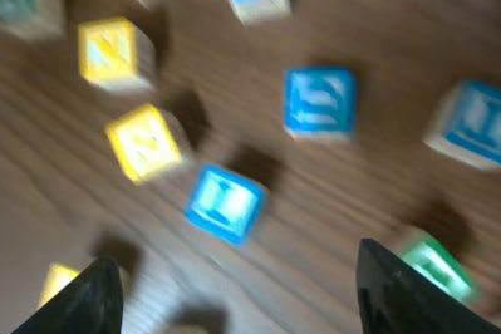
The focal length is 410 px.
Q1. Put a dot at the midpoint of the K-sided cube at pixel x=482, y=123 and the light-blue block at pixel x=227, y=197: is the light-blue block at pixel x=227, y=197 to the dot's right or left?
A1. left

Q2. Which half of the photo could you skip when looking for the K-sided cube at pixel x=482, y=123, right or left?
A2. left

